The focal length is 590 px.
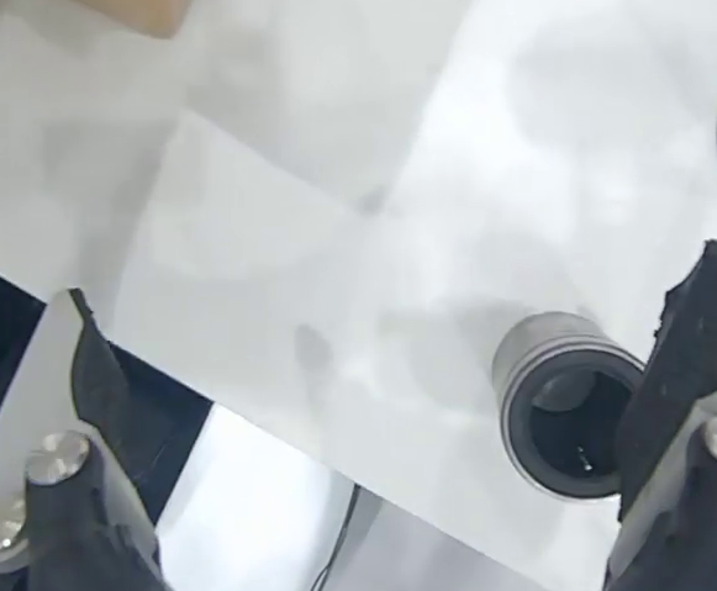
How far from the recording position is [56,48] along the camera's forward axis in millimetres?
280

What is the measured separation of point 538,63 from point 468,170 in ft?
0.175

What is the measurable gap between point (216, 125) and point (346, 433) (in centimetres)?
15.1

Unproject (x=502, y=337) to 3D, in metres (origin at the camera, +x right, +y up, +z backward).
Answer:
(0.059, -0.018, -0.251)

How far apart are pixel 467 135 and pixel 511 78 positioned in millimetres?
30

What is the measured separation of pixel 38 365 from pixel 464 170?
18.6 cm

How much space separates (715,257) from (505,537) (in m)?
0.201

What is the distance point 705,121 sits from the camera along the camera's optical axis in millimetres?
223

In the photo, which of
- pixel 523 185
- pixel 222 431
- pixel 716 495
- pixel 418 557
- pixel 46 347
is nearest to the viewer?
pixel 716 495

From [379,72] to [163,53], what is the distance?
0.101m

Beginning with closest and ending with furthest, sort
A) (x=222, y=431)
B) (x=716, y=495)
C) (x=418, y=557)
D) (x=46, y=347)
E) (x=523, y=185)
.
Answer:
1. (x=716, y=495)
2. (x=46, y=347)
3. (x=523, y=185)
4. (x=222, y=431)
5. (x=418, y=557)

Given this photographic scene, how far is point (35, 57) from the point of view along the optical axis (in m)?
0.282

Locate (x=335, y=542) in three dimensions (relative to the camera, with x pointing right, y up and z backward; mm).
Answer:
(-29, -252, -621)

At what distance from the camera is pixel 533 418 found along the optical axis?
0.199 m

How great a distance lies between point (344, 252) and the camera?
10.31 inches

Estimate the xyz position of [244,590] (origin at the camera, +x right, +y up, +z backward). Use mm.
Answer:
(-109, -274, -569)

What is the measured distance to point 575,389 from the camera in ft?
0.651

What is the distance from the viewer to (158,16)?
0.816 feet

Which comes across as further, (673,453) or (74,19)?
(74,19)

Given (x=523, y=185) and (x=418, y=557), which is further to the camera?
(x=418, y=557)

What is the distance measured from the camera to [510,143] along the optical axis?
0.241m

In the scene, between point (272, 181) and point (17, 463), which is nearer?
point (17, 463)

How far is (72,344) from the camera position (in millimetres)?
103
